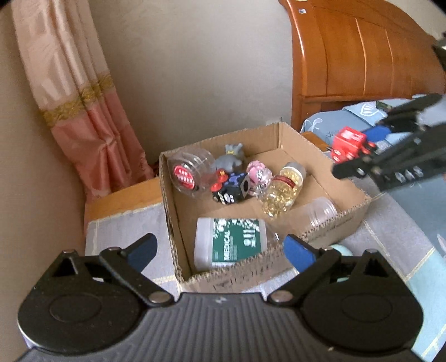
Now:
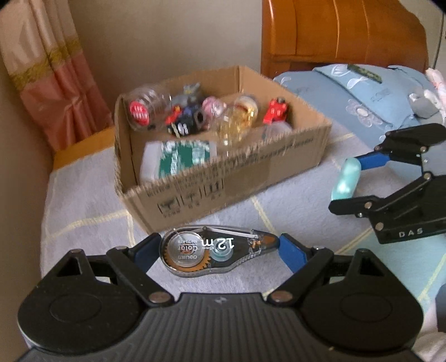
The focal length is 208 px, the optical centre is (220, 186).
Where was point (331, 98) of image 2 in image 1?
hidden
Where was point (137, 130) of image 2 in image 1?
[181, 191]
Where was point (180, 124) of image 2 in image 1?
[226, 194]
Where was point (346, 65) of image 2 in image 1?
[374, 103]
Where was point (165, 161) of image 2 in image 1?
[218, 240]
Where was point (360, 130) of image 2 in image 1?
hidden
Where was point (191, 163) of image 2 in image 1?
[243, 245]
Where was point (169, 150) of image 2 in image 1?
[221, 229]
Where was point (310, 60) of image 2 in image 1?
[339, 99]
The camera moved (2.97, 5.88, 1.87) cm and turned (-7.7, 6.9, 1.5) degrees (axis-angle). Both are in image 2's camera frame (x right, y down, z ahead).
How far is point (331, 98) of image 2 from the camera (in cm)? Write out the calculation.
In image 1: hidden, so can't triangulate
Depth by eye ~ 61.1 cm
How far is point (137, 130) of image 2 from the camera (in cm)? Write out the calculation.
In image 1: (181, 191)
Lens distortion: too large to triangulate
Depth by eye ~ 32.1 cm
